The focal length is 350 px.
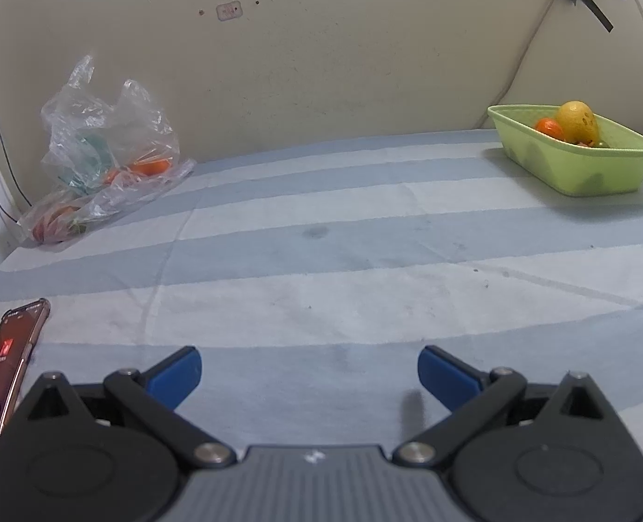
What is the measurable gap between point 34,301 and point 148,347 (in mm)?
202

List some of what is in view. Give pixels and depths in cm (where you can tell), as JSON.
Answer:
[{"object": "phone", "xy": [4, 377]}, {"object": "striped cloth", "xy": [353, 275], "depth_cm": 22.5}, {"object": "basket", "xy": [585, 168], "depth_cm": 22.6}, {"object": "yellow fruit", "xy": [577, 120], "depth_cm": 29.6}]

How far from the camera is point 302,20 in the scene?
14.71 inches

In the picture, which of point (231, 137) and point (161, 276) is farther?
point (231, 137)

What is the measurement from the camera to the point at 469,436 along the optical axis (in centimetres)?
6.0

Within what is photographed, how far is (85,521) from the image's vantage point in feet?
0.11

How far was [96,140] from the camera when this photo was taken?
0.40m

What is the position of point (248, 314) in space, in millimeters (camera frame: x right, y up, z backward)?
(-45, -34, -212)

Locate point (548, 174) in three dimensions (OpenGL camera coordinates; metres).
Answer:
(0.215, 0.083, -0.269)

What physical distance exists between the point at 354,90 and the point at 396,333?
1.228 ft

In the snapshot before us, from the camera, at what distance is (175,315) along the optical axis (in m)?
0.22

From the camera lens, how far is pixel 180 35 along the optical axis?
0.37 m

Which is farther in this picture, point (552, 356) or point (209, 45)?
point (209, 45)

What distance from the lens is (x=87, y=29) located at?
0.34 meters

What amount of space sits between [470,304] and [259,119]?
15.64 inches

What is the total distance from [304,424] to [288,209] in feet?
0.67

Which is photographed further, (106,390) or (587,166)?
(587,166)

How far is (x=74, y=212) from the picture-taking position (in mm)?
346
